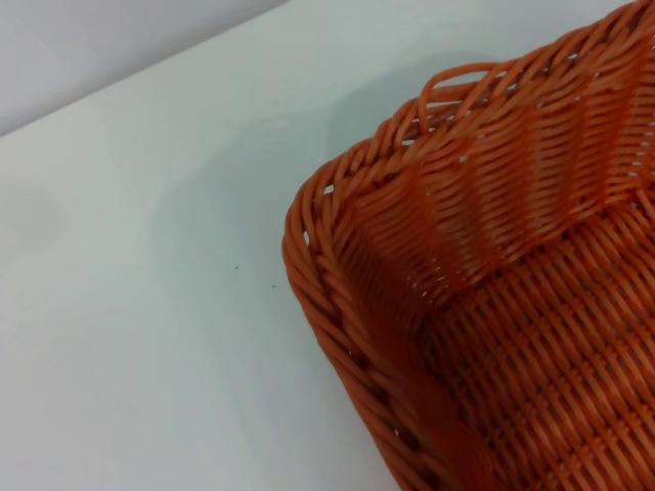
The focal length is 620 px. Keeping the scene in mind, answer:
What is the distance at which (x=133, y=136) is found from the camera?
1.055 ft

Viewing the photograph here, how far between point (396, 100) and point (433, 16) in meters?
0.056

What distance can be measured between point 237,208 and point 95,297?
0.250 feet

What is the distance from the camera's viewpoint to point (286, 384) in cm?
26.2

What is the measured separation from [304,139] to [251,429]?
0.460 ft

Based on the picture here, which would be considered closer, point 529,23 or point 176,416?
point 176,416

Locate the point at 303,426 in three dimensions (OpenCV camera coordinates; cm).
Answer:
(-0.7, 7.3, 25.5)

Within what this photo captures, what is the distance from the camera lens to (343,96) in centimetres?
31.8

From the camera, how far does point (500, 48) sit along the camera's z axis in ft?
1.053

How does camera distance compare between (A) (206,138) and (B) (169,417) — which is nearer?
(B) (169,417)

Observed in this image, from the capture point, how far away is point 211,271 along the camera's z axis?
28.5cm

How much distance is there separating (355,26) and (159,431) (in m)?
0.226

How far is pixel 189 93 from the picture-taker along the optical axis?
1.076 feet

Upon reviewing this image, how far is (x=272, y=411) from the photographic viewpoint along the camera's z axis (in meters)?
0.259

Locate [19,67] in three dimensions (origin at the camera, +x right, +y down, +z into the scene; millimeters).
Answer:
(-152, -92, 318)

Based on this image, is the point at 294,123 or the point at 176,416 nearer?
the point at 176,416

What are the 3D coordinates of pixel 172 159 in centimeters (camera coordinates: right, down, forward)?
(-7.4, -4.5, 31.2)

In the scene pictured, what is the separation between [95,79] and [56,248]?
0.342ft

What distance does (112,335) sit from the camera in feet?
0.911

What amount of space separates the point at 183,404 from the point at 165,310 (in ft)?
0.142

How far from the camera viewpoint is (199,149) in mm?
313
